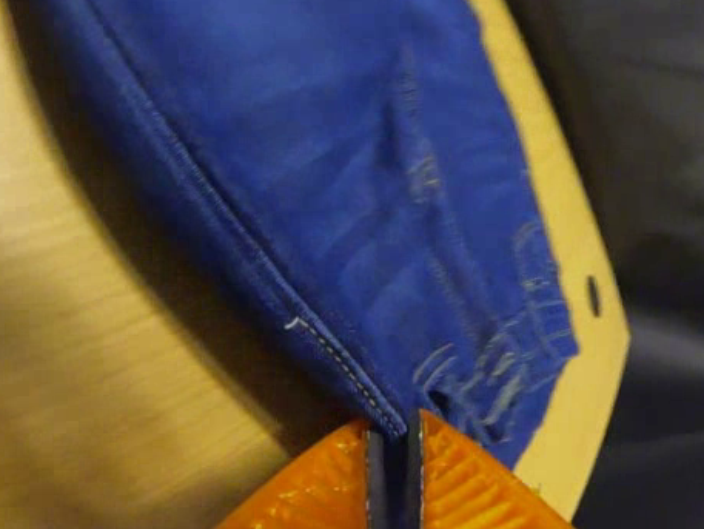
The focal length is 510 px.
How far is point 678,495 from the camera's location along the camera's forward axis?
1.874 feet

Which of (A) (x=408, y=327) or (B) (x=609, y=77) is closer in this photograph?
(A) (x=408, y=327)

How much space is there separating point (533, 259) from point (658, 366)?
51.9 cm

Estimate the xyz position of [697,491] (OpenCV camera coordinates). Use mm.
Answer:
(518, 429, 556)

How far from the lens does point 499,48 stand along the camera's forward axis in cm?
51.3

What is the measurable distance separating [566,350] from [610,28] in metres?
0.498

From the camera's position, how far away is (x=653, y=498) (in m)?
0.599

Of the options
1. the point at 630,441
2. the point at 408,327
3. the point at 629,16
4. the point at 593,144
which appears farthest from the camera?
the point at 630,441

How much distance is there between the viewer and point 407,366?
8.66 inches

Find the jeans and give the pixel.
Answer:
(245,45)

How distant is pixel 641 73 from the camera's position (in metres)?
0.535

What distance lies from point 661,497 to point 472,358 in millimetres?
644

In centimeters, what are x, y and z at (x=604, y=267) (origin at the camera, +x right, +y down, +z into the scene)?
(36.3, 1.3, 64.8)

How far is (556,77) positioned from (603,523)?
2.589 feet

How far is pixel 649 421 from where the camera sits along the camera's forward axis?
74.8 centimetres

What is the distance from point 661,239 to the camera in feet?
2.032

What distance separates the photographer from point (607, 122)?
595 mm
